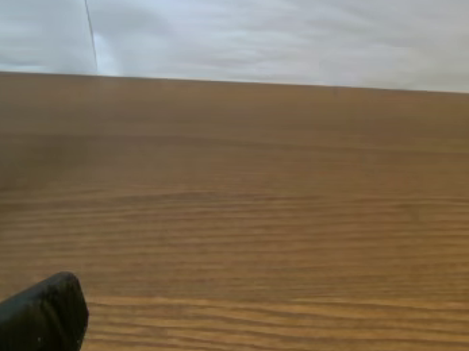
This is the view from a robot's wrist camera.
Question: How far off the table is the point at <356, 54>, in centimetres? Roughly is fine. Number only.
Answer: 5

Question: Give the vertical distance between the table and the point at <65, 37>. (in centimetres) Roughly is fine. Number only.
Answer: 5

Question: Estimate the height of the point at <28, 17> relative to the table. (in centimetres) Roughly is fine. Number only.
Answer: 8

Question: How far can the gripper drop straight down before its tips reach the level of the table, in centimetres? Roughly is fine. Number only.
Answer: 17

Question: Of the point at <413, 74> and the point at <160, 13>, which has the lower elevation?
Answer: point at <413, 74>

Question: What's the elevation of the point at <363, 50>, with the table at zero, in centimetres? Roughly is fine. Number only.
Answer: 6

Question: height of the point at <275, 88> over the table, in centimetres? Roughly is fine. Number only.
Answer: 0

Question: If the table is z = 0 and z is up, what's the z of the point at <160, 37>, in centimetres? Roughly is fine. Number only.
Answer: 6

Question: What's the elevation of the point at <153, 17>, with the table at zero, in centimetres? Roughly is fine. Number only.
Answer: 9

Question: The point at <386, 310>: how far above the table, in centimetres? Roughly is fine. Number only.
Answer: 0

